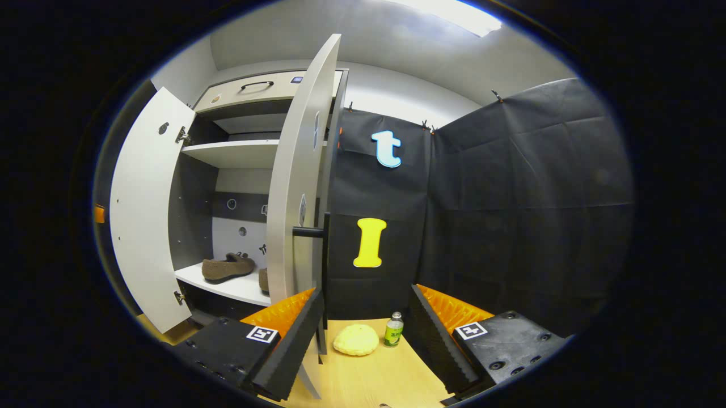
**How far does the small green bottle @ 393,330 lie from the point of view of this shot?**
543 millimetres

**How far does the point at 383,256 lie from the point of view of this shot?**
1061 millimetres

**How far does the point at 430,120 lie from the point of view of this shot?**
1289 millimetres

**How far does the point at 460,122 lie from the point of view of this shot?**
891 millimetres

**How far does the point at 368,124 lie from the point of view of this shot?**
1110 millimetres

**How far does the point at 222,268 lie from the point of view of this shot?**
385 millimetres

